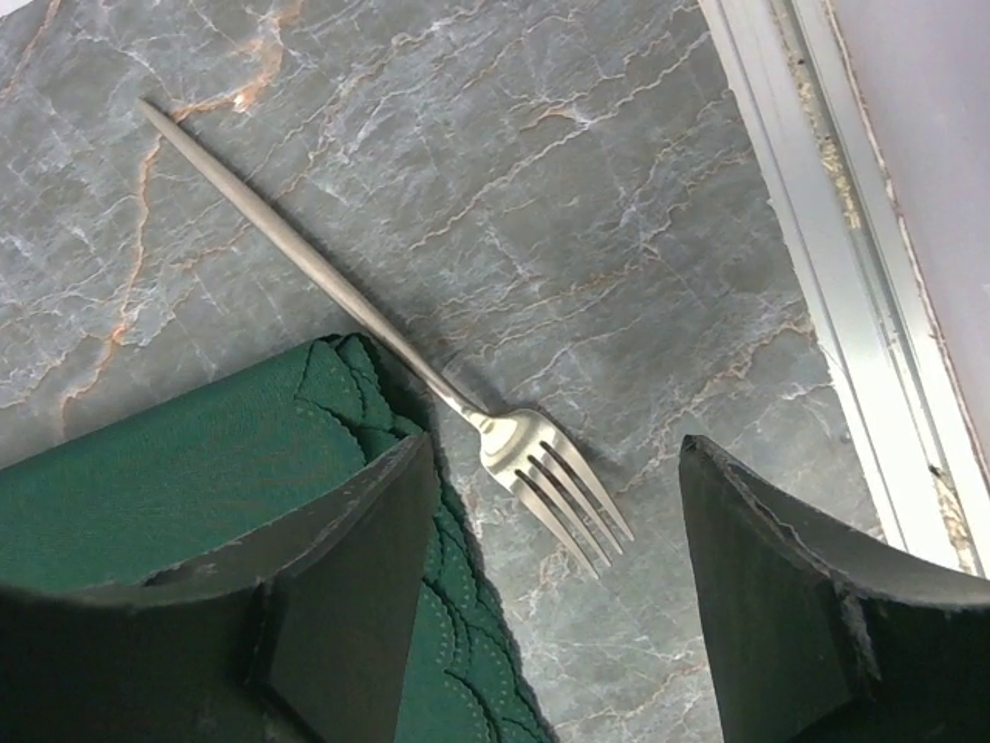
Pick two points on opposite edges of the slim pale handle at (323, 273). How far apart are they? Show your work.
Physical size ≈ 15.5 cm
Endpoints: (140, 100), (482, 424)
Apparent size = sqrt((482 - 140)^2 + (424 - 100)^2) = 471 px
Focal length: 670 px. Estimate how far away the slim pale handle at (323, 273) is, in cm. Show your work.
Depth = focal length * physical size / apparent size = 670 * 15.5 / 471 = 22.0 cm
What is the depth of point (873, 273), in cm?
24.9
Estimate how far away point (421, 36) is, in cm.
21.4
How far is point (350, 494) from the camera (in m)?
0.106
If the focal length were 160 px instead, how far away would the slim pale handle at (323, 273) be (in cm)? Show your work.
Depth = focal length * physical size / apparent size = 160 * 15.5 / 471 = 5.3 cm
